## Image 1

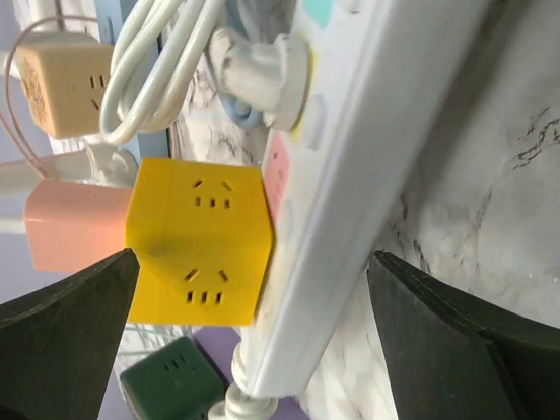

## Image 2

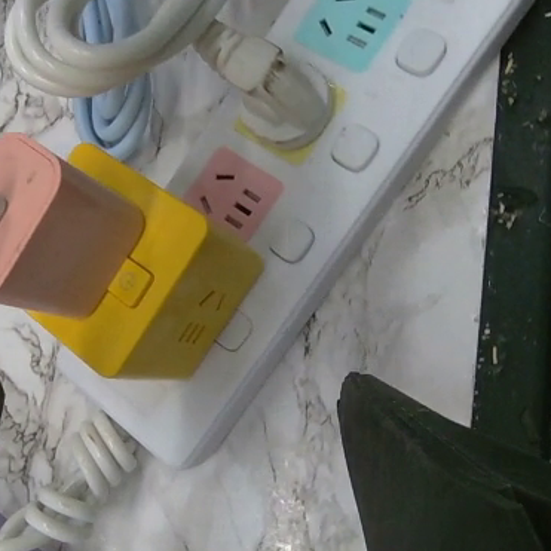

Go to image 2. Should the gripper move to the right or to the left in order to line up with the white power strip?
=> right
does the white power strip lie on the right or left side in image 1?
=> right
